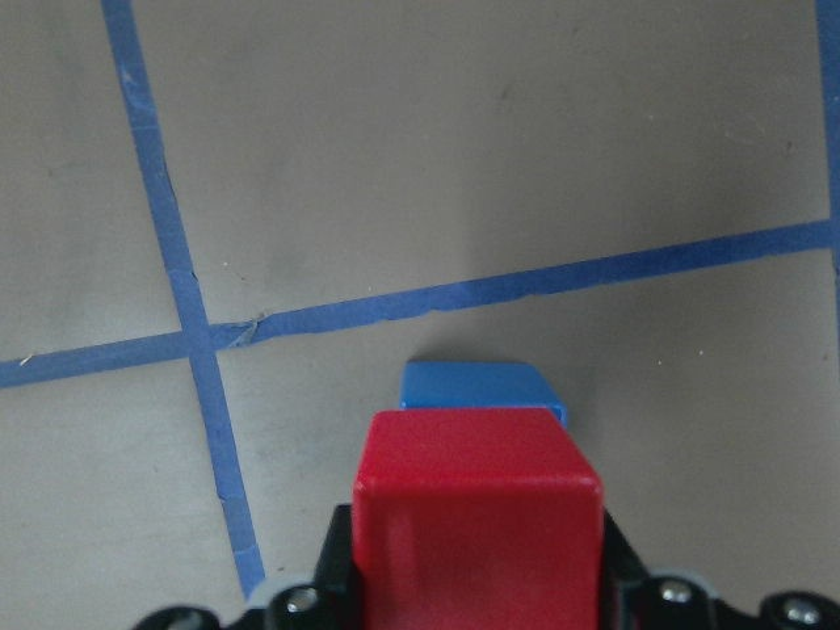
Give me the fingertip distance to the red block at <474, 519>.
46 millimeters
